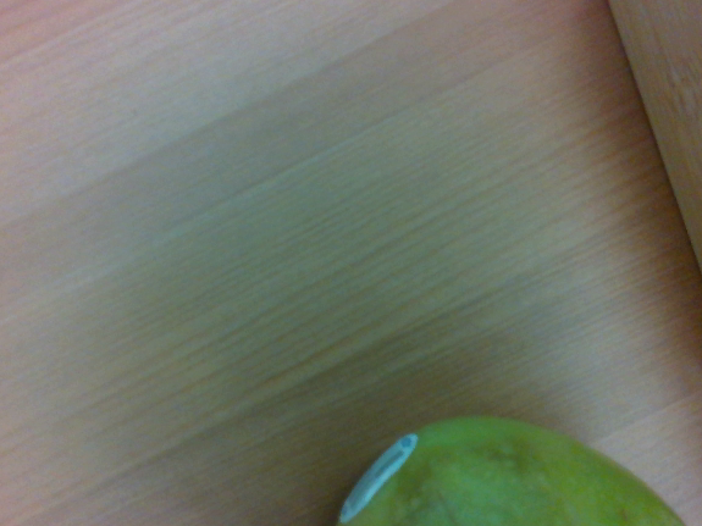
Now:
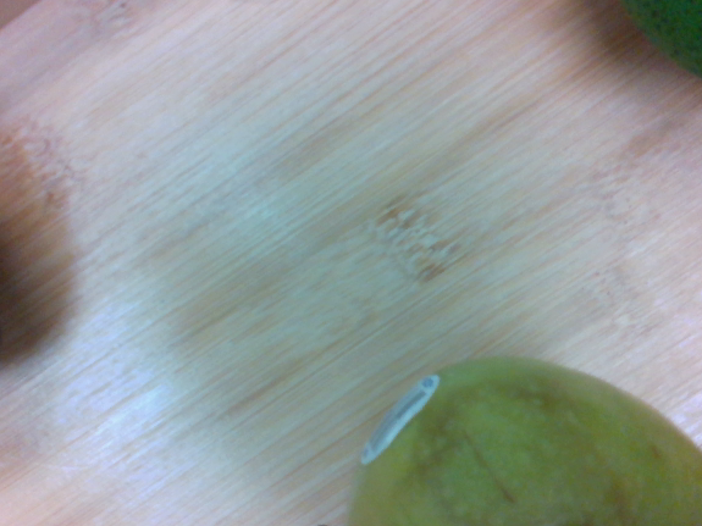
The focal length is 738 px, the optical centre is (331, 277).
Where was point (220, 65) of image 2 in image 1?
out of view
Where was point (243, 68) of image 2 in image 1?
out of view
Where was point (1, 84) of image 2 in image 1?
out of view
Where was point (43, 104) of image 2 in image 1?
out of view
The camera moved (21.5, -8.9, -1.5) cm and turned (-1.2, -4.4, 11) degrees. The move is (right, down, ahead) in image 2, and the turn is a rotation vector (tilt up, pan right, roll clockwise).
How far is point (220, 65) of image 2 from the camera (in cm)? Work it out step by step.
Same point in image 1: out of view, so can't triangulate
Depth ≈ 16.6 cm
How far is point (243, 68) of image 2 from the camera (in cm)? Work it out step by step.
Same point in image 1: out of view, so can't triangulate
Depth ≈ 16.6 cm
